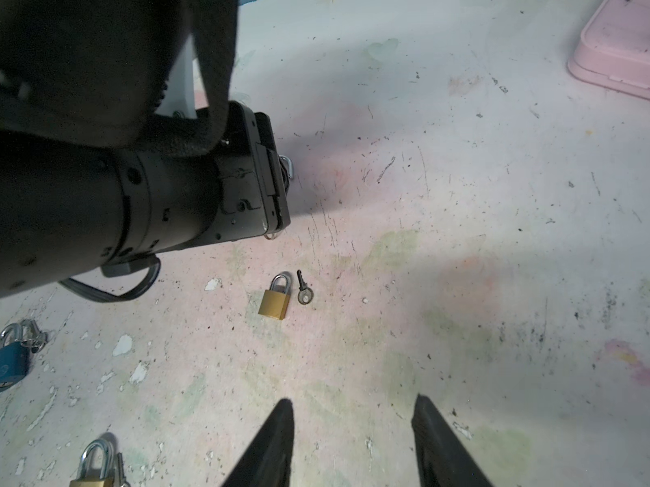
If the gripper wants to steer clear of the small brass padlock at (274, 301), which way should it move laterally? right
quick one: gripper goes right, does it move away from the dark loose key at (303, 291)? yep
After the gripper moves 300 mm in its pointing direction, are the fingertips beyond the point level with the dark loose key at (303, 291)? yep
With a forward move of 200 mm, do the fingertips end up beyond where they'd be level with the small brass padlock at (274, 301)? yep
